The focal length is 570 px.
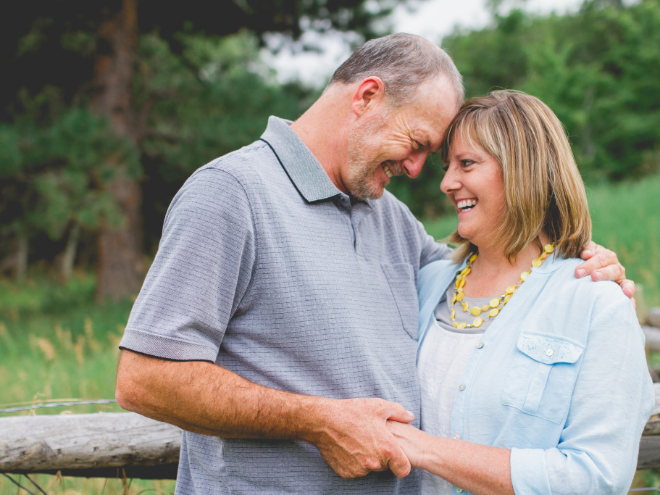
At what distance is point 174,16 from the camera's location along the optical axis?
913cm

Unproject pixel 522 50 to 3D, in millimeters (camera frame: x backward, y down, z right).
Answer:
(-27045, -9467, 9260)

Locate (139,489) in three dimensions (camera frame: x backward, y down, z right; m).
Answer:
(-3.45, 1.47, -1.15)

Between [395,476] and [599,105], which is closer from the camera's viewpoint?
[395,476]

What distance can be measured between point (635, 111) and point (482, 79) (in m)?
7.86

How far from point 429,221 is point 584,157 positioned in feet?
38.7

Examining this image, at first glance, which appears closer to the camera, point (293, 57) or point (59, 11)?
point (59, 11)

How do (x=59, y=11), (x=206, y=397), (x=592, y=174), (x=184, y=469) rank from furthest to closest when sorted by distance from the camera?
(x=592, y=174) > (x=59, y=11) > (x=184, y=469) > (x=206, y=397)

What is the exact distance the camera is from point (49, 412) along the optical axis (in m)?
4.31

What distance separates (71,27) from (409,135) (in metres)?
8.47

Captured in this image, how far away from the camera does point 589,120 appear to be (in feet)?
74.8

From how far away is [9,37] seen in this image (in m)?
8.32

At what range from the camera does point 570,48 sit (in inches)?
944

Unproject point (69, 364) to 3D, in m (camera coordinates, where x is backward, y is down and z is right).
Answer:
(-5.57, 1.14, -2.54)

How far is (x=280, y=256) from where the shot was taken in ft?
5.85

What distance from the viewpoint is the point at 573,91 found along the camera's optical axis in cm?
2260

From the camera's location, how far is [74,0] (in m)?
8.30

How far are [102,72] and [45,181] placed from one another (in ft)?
8.59

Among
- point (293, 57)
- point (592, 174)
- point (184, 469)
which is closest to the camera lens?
point (184, 469)

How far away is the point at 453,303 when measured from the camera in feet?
7.56

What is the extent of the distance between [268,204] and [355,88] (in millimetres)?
705

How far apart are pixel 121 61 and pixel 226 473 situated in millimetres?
8468

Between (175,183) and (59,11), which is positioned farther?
(175,183)
